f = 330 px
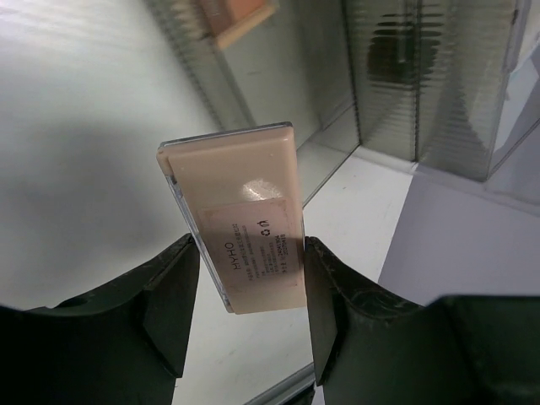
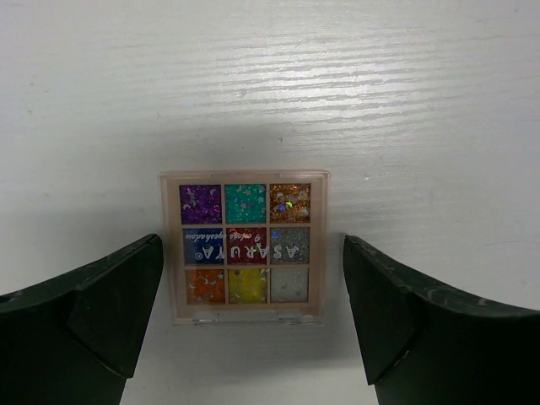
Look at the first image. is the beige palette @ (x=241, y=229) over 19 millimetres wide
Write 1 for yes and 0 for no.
1
